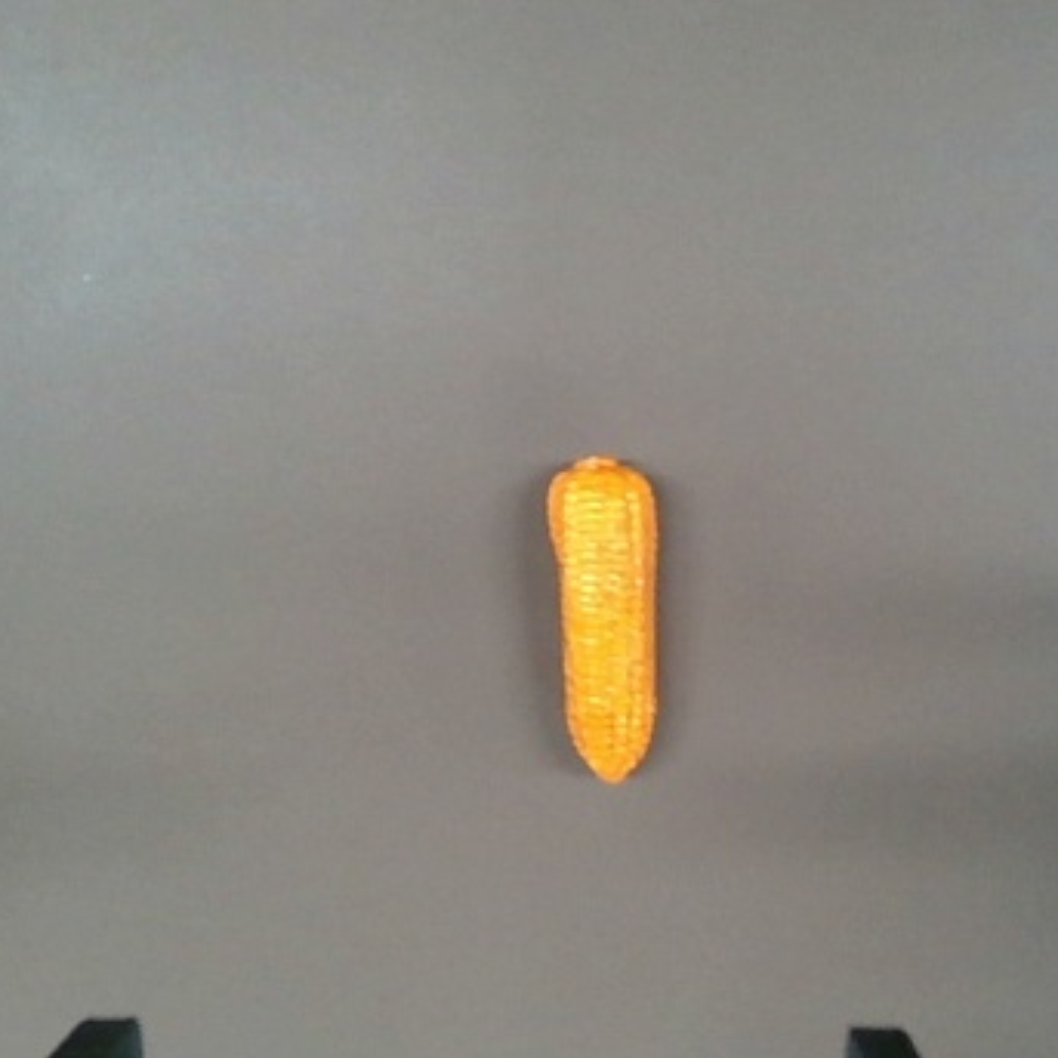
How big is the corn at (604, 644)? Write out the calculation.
Actual span: about 13.2 cm
Edge pixels: (604, 458), (604, 778)
Apparent span = 778 - 458 = 320 px
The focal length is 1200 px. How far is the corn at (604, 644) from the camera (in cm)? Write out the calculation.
Depth = focal length * actual span / apparent span = 1200 * 13.2 / 320 = 49.5 cm
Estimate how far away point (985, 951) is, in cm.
54.3
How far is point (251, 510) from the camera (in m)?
0.505
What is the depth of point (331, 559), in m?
0.509
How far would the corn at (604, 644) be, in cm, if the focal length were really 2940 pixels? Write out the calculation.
Depth = focal length * actual span / apparent span = 2940 * 13.2 / 320 = 121.3 cm
